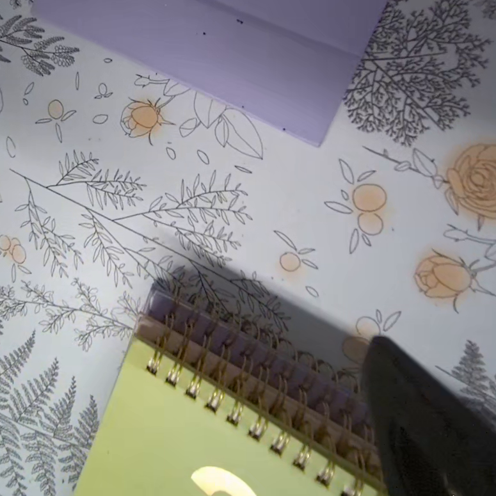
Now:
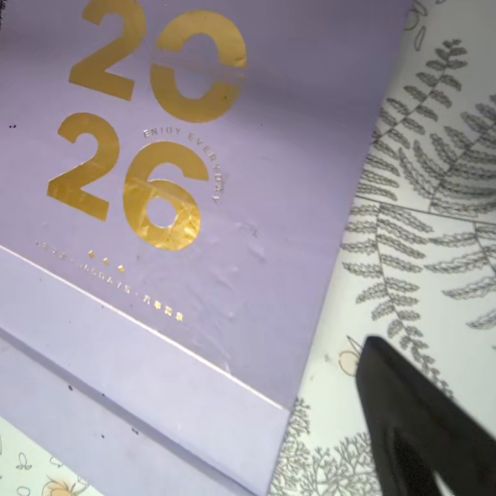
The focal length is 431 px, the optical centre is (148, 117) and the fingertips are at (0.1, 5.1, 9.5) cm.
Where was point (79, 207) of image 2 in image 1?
out of view
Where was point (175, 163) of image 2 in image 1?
out of view
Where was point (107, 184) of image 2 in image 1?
out of view
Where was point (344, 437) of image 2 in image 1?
out of view
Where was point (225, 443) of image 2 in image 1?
[330, 16]
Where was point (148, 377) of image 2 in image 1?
out of view
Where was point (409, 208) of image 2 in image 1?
out of view
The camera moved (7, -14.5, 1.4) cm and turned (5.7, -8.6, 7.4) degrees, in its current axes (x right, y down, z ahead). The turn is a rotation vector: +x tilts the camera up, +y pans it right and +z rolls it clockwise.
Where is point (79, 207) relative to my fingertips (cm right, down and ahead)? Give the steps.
Same point in image 1: out of view, so can't triangulate
Depth by eye ≈ 18.5 cm
Right of the camera ≈ -2.9 cm
Down from the camera ≈ 3.6 cm
Offset = (right, down, depth) - fingertips = (-2.9, 3.6, 18.5) - (0.1, 5.1, 9.5) = (-3.0, -1.5, 9.0) cm
Would the fingertips close on that exact spot? no
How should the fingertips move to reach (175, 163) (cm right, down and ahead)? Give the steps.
Same point in image 1: out of view, so can't triangulate
Depth by eye ≈ 16.5 cm
Right of the camera ≈ 1.1 cm
Down from the camera ≈ 1.6 cm
Offset = (right, down, depth) - fingertips = (1.1, 1.6, 16.5) - (0.1, 5.1, 9.5) = (1.0, -3.5, 7.0) cm
Would the fingertips close on that exact spot? no
